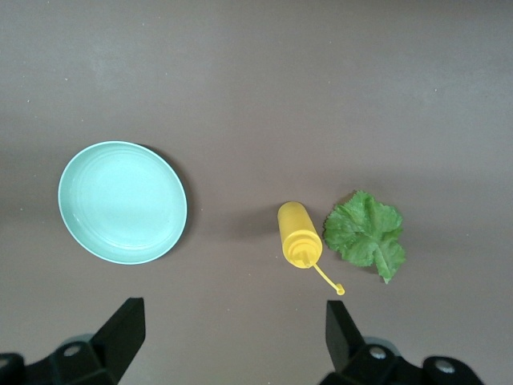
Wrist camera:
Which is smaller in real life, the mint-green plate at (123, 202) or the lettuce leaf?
The lettuce leaf.

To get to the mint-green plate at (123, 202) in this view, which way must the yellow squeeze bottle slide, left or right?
Left.

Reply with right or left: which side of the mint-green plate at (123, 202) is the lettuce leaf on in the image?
Right.

